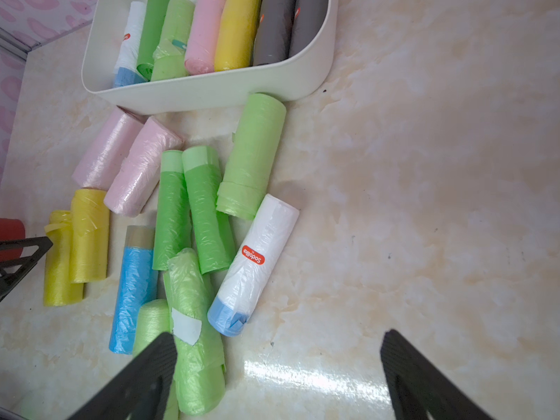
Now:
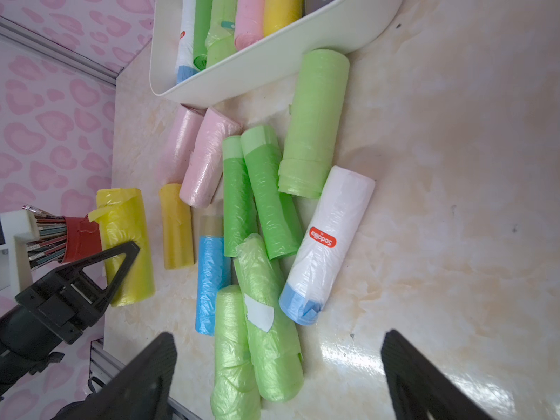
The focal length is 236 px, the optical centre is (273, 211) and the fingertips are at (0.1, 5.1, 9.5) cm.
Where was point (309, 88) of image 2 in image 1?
[251, 124]
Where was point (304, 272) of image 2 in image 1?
[234, 286]
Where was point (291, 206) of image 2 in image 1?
[227, 225]
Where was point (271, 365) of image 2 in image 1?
[194, 378]
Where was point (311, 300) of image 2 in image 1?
[238, 313]
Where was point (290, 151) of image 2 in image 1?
[230, 176]
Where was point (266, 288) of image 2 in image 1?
[195, 302]
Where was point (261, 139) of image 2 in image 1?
[203, 158]
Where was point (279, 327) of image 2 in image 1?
[206, 340]
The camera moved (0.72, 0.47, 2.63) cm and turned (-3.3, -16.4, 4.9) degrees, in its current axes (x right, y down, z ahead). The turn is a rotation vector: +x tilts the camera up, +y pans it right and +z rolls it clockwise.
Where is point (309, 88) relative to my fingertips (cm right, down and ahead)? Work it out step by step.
In image 1: (251, 124)
Lens distortion: small, but non-square pixels can throw off triangulation
Depth ≈ 23.3 cm
Right of the camera ≈ 3.5 cm
Down from the camera ≈ -11.3 cm
Offset = (right, down, depth) − fingertips = (3.5, -11.3, 23.3) − (0.1, 5.1, 9.5) = (3.4, -16.4, 13.8) cm
Between the fingers? no
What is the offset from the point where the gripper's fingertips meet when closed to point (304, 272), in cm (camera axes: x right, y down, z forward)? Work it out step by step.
In image 1: (234, 286)
Lens distortion: small
With the camera's turn undone = (234, 286) rotated by (3.3, 16.4, -4.9) degrees = (308, 271)
Shift in x = 308 − 304 = 4 px, too small to triangulate
Depth ≈ 22.6 cm
Right of the camera ≈ 3.0 cm
Down from the camera ≈ 5.4 cm
Offset = (right, down, depth) − fingertips = (3.0, 5.4, 22.6) − (0.1, 5.1, 9.5) = (2.9, 0.3, 13.1) cm
Between the fingers? no
